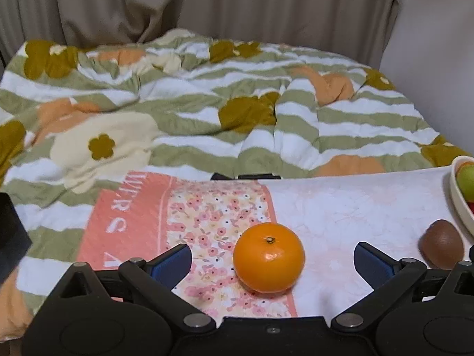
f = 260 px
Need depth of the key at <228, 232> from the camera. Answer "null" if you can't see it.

null

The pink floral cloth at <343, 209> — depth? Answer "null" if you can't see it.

28.6 cm

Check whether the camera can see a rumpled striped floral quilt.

Yep

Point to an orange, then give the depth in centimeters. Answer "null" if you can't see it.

<269, 257>, 18.8 cm

